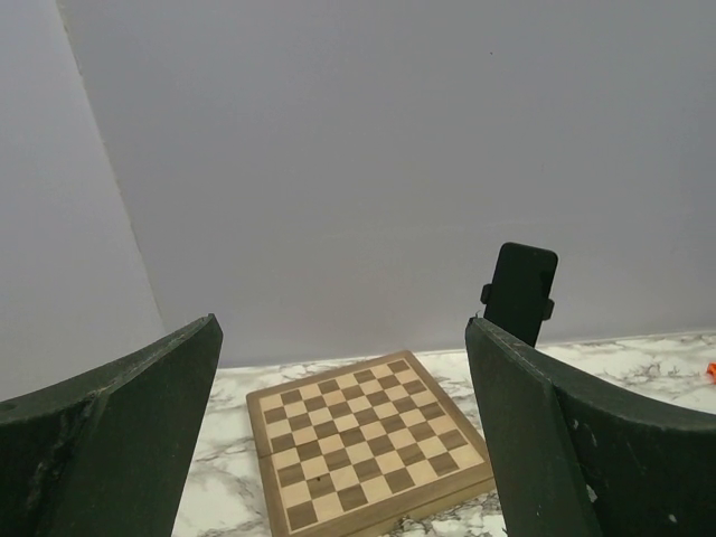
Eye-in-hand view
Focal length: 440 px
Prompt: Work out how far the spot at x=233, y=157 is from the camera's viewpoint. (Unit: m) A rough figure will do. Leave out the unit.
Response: 0.66

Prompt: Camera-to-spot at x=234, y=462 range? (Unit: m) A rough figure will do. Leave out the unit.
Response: 0.61

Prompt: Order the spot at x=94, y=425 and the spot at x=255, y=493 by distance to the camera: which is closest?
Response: spot at x=94, y=425

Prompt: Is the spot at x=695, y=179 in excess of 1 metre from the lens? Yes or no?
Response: no

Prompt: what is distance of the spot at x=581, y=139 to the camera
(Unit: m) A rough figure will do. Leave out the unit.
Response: 0.67

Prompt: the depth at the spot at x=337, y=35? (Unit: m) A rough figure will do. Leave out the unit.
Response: 0.60

